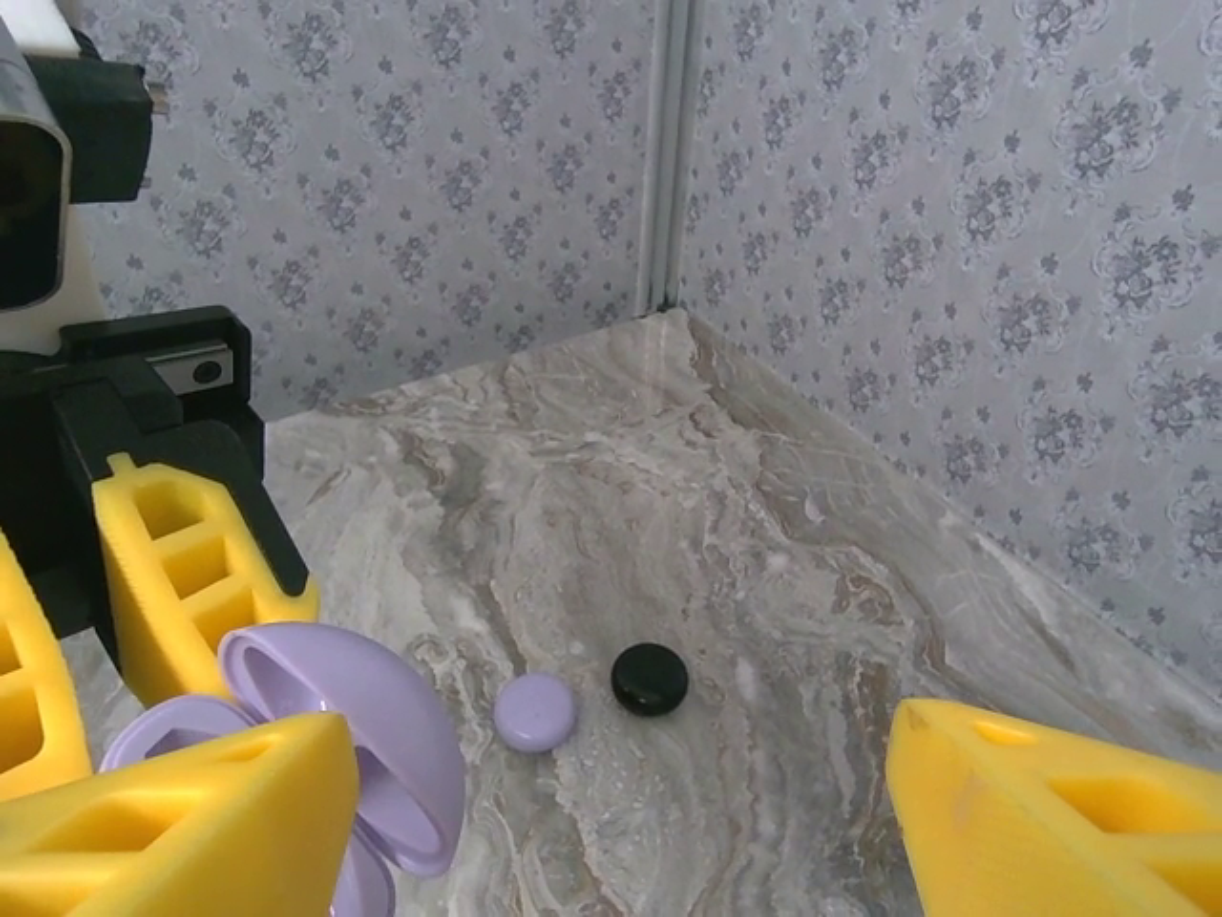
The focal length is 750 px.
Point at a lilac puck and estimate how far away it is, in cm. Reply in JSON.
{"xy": [537, 709], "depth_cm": 44.8}
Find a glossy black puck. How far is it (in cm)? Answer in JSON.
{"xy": [650, 677], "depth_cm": 46.8}
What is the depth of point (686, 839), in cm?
41.0
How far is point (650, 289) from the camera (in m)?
0.919
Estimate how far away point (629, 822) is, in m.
0.417
